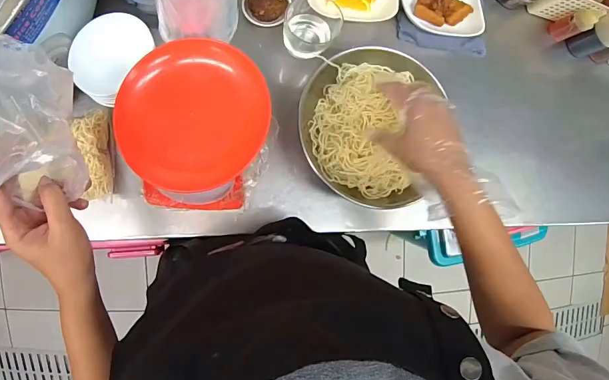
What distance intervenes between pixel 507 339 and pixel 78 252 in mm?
423

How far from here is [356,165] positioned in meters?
0.538

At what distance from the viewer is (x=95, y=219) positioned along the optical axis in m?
0.550

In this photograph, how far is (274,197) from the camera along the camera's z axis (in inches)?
23.06

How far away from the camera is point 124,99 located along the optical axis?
1.295 feet

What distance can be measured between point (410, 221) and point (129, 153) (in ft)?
1.616

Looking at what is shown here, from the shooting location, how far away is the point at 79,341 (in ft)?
0.996

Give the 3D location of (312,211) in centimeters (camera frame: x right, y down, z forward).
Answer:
(1.1, 3.1, 60.4)

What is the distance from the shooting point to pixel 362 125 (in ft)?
1.739

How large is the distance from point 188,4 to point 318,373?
332mm

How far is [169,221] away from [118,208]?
0.083m

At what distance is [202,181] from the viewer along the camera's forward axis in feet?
1.366

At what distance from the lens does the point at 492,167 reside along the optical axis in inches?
26.16

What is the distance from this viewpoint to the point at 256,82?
422 millimetres

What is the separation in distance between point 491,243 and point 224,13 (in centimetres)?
36.8

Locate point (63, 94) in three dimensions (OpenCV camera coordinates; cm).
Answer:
(-17.0, -7.1, 24.8)

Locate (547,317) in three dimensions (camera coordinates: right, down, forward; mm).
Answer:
(258, 131, 365)
